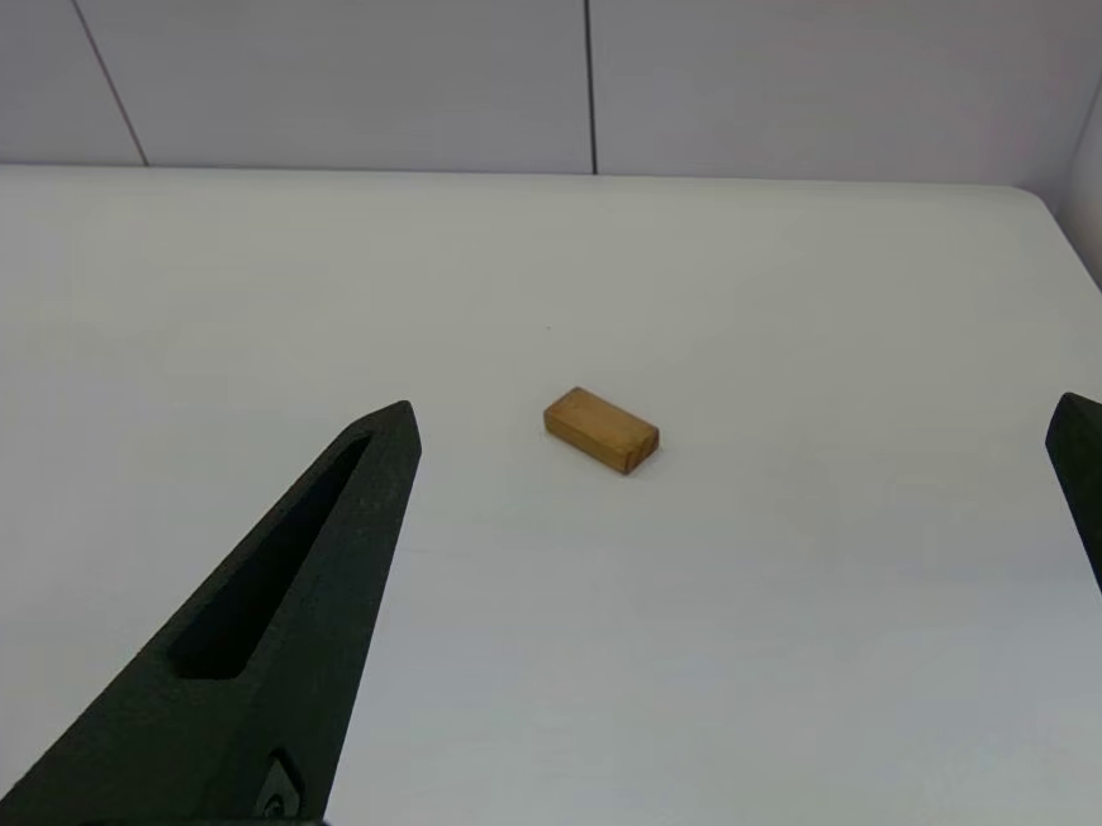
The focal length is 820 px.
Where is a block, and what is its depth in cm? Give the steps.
Position in the image: (599, 430)
Opposite edges: (553, 404), (649, 455)
Span in the image = sqrt((649 - 553)**2 + (455 - 404)**2) = 109 px
Physical span ~ 6.0 cm
Distance from the camera = focal length * physical span / span in the image = 820 * 6.0 / 109 = 45.1 cm
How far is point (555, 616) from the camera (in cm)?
36.3
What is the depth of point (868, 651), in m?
0.350
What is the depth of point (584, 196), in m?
0.677
